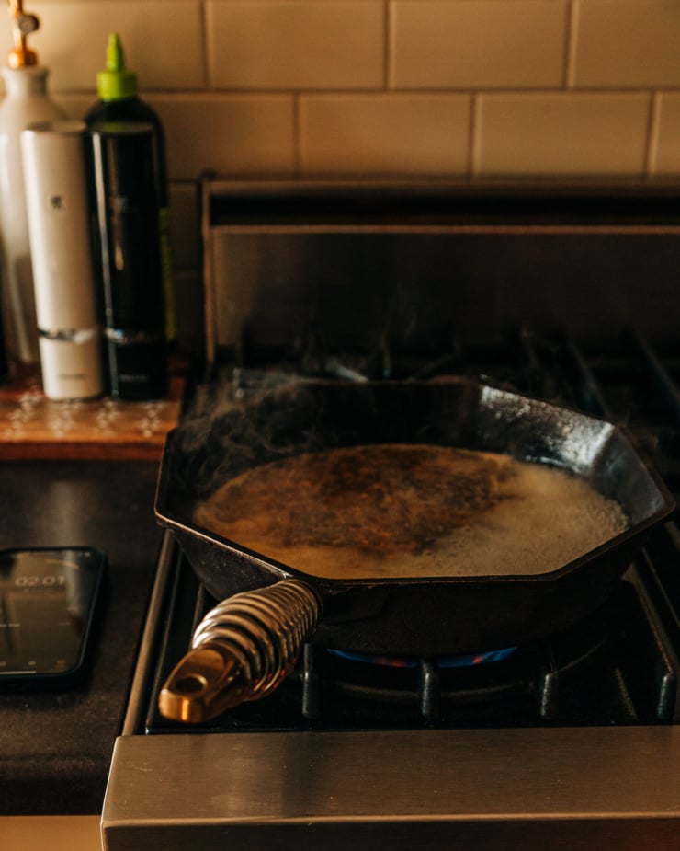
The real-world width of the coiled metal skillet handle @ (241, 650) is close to 5 cm.
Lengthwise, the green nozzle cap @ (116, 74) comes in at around 5 cm.
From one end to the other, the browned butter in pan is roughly 25 cm.
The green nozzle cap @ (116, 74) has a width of 3 cm.
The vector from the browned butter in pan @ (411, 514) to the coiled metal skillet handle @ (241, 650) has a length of 23 cm.
